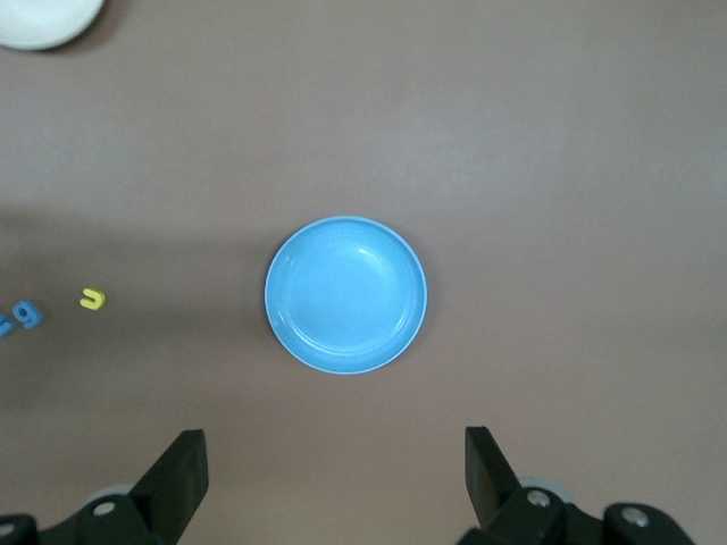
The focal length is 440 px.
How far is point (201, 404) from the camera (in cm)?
58.2
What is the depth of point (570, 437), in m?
0.599
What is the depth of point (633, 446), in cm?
60.3
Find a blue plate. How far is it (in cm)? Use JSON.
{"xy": [347, 284], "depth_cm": 55.3}
